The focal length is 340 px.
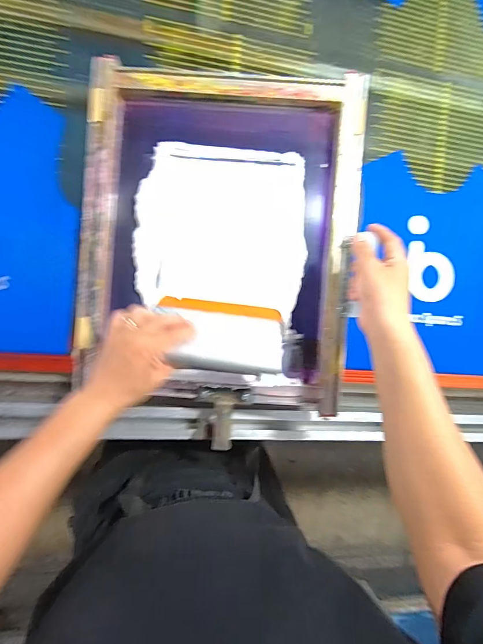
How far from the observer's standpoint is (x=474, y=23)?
62.7 centimetres

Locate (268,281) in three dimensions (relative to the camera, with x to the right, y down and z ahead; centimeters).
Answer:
(4.2, -6.3, 53.3)

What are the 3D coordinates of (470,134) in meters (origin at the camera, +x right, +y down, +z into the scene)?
(0.424, -0.347, 0.632)

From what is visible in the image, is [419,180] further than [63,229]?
Yes

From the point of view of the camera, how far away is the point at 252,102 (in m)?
0.512

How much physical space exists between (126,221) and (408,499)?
1.688ft

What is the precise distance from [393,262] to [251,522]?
0.338m

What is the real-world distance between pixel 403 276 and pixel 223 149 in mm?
322

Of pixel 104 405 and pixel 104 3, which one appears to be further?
pixel 104 3

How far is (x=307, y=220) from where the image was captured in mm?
520

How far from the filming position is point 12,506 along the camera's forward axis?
305 millimetres

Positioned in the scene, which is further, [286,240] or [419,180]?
[419,180]

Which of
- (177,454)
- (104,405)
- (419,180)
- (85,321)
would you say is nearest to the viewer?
(104,405)

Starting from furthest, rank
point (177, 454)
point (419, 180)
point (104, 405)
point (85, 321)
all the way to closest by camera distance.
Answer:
point (419, 180) → point (177, 454) → point (85, 321) → point (104, 405)

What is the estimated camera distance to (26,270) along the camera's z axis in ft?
1.727

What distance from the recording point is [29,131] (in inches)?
19.81

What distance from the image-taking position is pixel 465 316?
64.8cm

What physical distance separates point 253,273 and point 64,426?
330mm

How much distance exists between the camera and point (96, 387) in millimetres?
393

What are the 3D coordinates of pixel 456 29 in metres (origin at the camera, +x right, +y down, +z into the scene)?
(0.392, -0.534, 0.621)

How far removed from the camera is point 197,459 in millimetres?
563

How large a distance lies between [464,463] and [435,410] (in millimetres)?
53

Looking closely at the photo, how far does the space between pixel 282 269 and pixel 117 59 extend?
399mm
